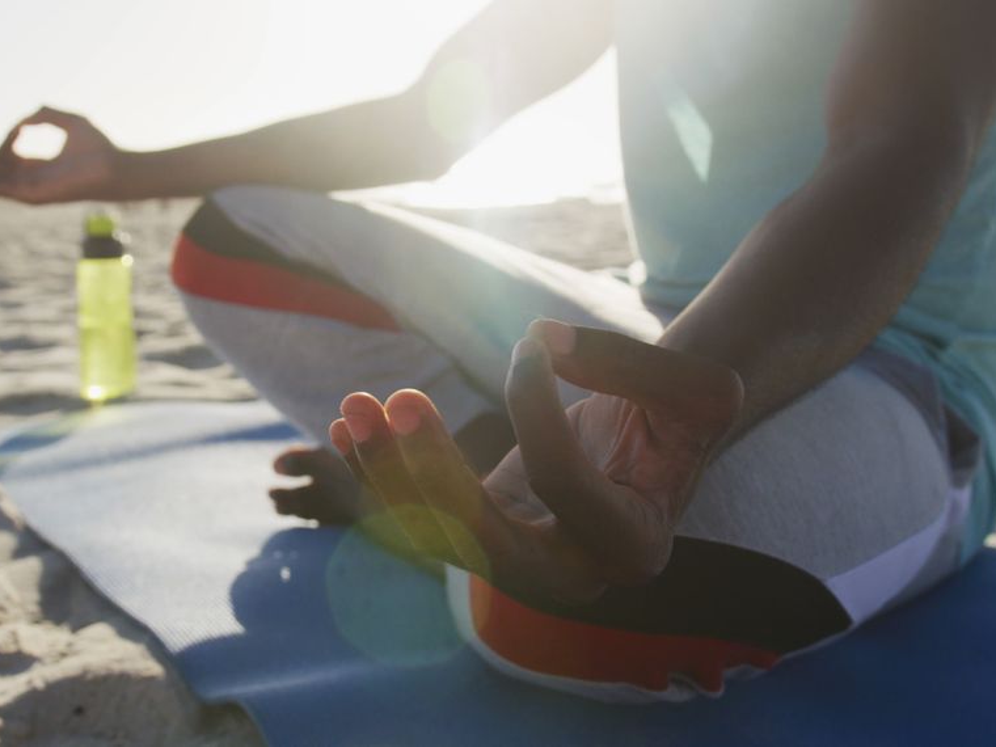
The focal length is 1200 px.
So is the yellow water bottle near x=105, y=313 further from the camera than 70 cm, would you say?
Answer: yes
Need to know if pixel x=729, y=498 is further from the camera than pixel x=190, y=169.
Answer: no
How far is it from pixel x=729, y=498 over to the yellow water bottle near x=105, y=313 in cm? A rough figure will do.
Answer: about 103 cm
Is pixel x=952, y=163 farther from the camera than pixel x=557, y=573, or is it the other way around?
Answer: pixel x=952, y=163
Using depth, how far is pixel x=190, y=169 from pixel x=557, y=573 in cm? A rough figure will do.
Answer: about 59 cm
